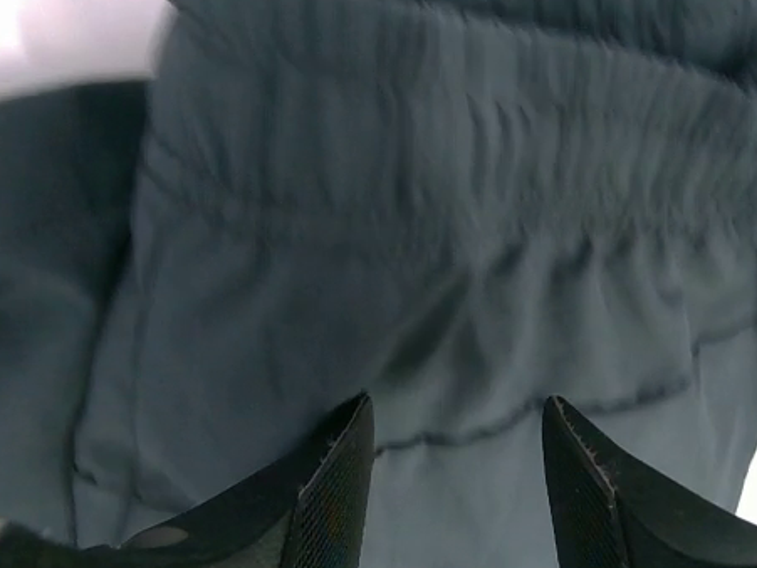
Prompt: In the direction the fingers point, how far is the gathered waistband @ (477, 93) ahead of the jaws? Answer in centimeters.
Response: 3.8

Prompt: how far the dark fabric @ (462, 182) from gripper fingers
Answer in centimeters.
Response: 5.0

